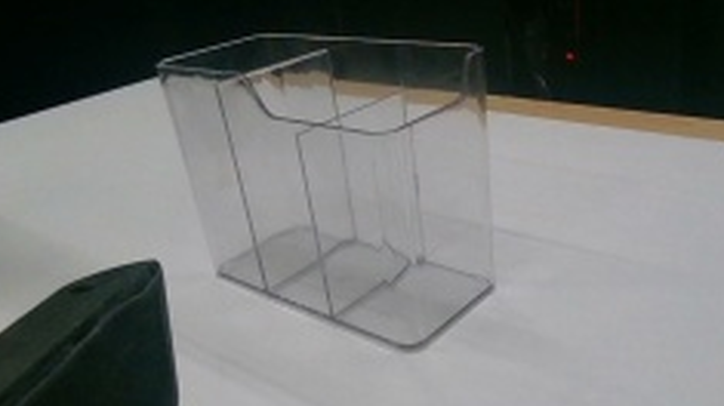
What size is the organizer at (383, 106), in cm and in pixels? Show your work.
True size ≈ 12.1 cm
Edge pixels: (325, 38), (325, 318)
Size in pixels = 318 - 38 = 280 px
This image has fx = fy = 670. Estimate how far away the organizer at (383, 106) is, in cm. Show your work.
Depth = focal length × true size / size in pixels = 670 × 12.1 / 280 = 29.0 cm
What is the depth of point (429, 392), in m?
0.231
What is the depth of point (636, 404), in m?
0.217
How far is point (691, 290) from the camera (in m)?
0.273
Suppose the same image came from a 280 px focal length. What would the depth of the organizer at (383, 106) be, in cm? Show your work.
Depth = focal length × true size / size in pixels = 280 × 12.1 / 280 = 12.1 cm
